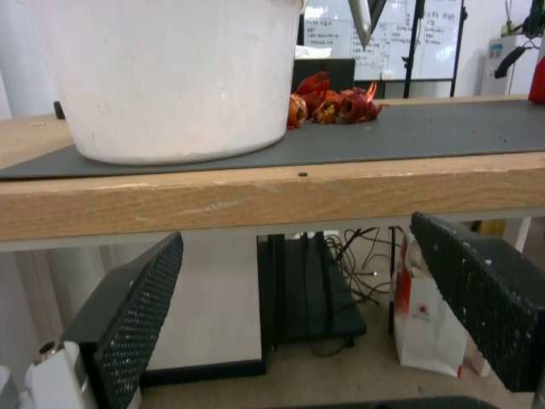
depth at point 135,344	81 mm.
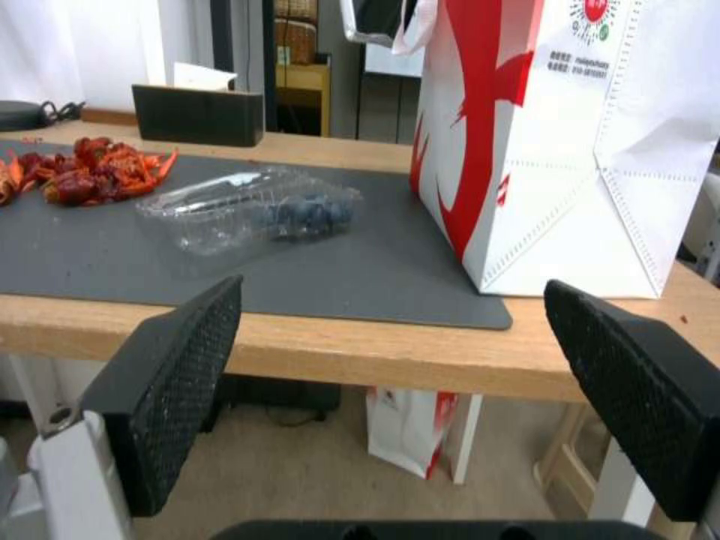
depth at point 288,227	408 mm.
